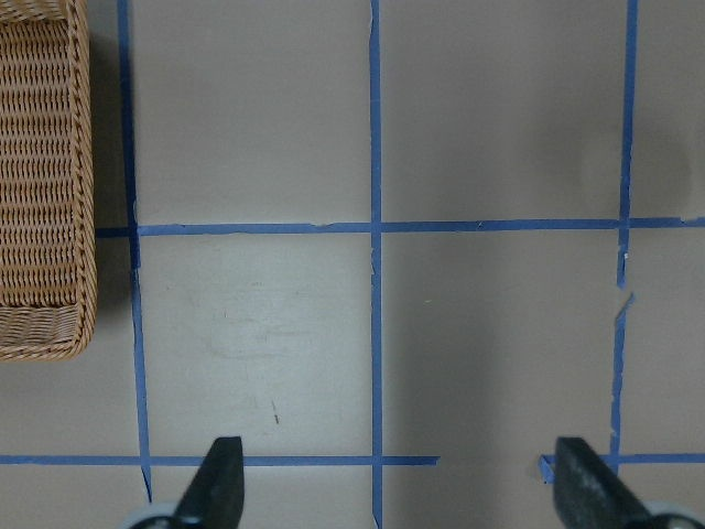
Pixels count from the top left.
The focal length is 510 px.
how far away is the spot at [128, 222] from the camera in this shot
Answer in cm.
approximately 49.8 centimeters
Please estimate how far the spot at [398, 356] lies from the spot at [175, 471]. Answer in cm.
approximately 25.7 centimeters
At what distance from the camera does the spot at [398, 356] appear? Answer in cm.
approximately 50.7 centimeters
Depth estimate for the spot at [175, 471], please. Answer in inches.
approximately 20.6 inches
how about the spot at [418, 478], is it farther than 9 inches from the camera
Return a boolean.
true
